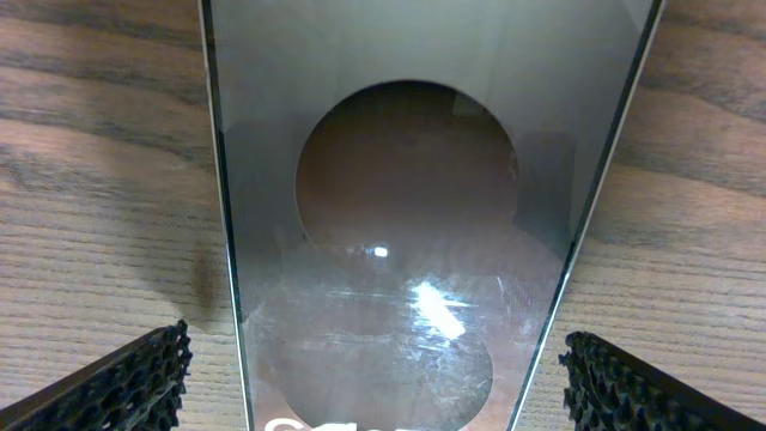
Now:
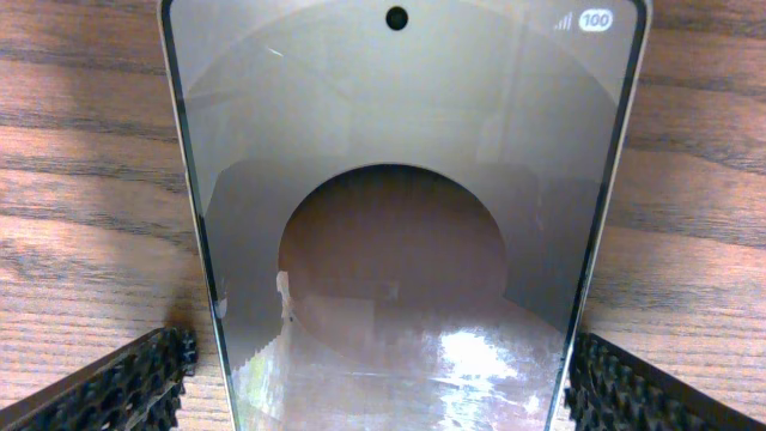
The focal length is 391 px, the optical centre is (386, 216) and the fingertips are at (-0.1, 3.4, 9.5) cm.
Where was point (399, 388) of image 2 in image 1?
[403, 309]
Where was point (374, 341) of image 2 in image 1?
[383, 261]
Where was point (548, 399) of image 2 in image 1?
[541, 323]
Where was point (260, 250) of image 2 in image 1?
[277, 169]
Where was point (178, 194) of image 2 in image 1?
[193, 106]
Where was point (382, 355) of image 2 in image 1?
[390, 276]
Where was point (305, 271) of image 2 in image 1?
[318, 188]
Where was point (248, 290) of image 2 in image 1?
[262, 211]
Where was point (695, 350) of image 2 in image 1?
[673, 286]
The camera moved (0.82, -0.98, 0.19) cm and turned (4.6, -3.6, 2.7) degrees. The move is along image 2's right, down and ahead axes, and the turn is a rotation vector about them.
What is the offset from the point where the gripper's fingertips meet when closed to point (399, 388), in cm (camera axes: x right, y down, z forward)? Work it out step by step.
Same point in image 1: (403, 309)
Lens distortion: small
Without the rotation = (403, 309) rotated by (-4.6, 3.6, -2.7) degrees = (434, 342)
Parallax in y = 342 - 388 = -46 px
Pixels from centre = 342 - 216 = 126 px
Depth = (focal length · move down - pixels from centre · move ahead) / parallax = (391 · (-0.98) - 126 · 0.19) / (-46) = (-383.18 - 23.94) / (-46) = -407.12 / (-46) = 8.9 cm
Right of the camera = (x - centre x) · depth / focal length = (399 - 386) · 8.9 / 391 = 0.3 cm
Down from the camera = (y - centre y) · depth / focal length = (388 - 216) · 8.9 / 391 = 3.9 cm
From the fingertips = (right, down, depth) - fingertips = (0.3, 3.9, 8.9) - (-0.1, 3.4, 9.5) = (0.4, 0.5, -0.6) cm
Would closing now pinch that exact spot? yes
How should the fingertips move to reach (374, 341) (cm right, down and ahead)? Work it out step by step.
Same point in image 1: (383, 261)
Lens distortion: small
Without the rotation = (383, 261) rotated by (-4.6, 3.6, -2.7) degrees = (411, 293)
Parallax in y = 293 - 341 = -48 px
Pixels from centre = 293 - 216 = 77 px
Depth = (focal length · move down - pixels from centre · move ahead) / parallax = (391 · (-0.98) - 77 · 0.19) / (-48) = (-383.18 - 14.63) / (-48) = -397.81 / (-48) = 8.3 cm
Right of the camera = (x - centre x) · depth / focal length = (374 - 386) · 8.3 / 391 = -0.3 cm
Down from the camera = (y - centre y) · depth / focal length = (341 - 216) · 8.3 / 391 = 2.7 cm
From the fingertips = (right, down, depth) - fingertips = (-0.3, 2.7, 8.3) - (-0.1, 3.4, 9.5) = (-0.2, -0.7, -1.2) cm
Would closing now pinch that exact spot? maybe
